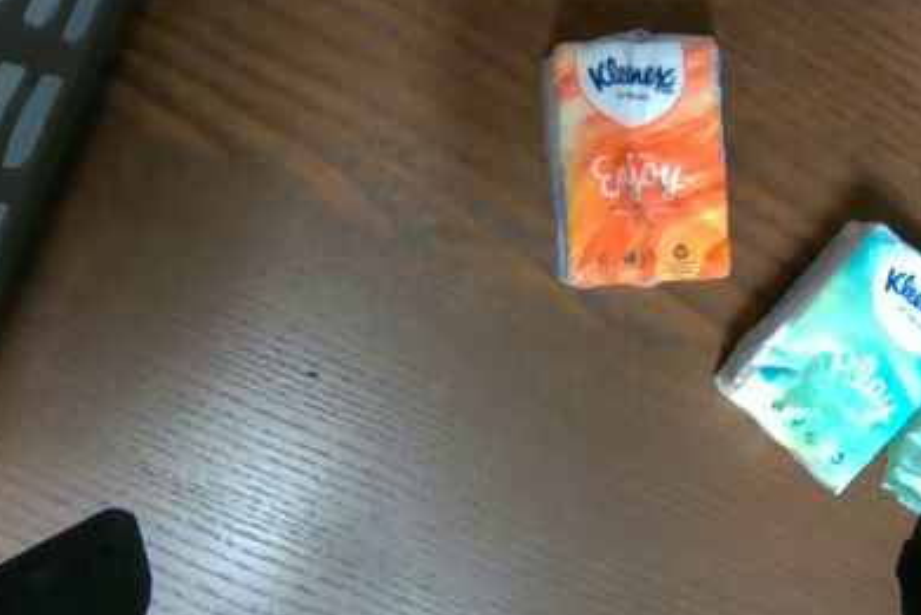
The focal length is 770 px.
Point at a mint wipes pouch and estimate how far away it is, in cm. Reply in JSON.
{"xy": [870, 331], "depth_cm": 23.8}
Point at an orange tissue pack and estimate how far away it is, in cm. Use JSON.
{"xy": [630, 83], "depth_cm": 23.0}
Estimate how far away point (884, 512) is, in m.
0.280
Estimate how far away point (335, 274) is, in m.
0.255
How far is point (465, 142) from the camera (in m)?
0.255
